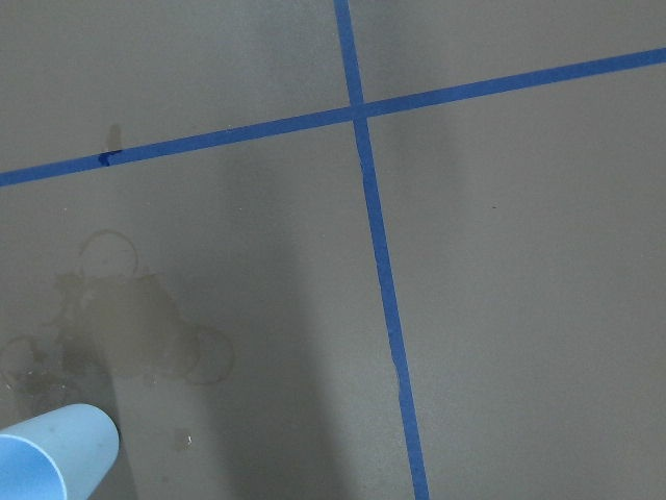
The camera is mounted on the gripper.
Along the viewing direction, how far away is the spot at pixel 258,395?
[1] 13.8 inches
[2] 7.1 inches
1

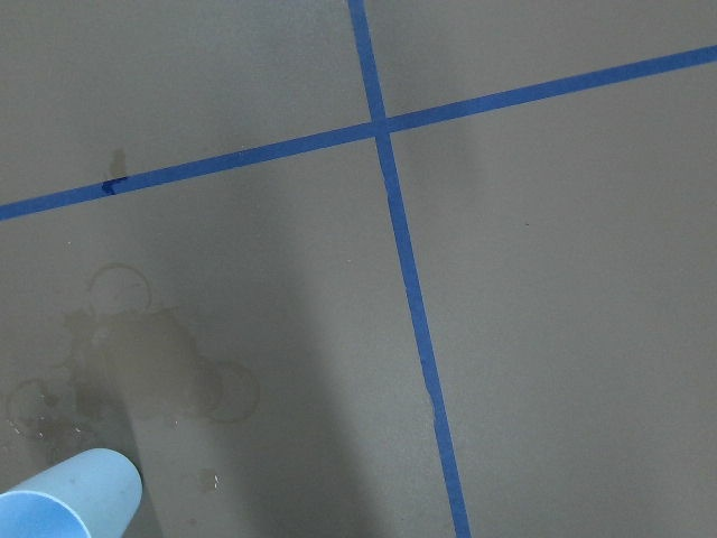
Along the viewing direction, how far away is the spot at pixel 458,212?
[1] 13.6 inches
[2] 23.9 inches
1

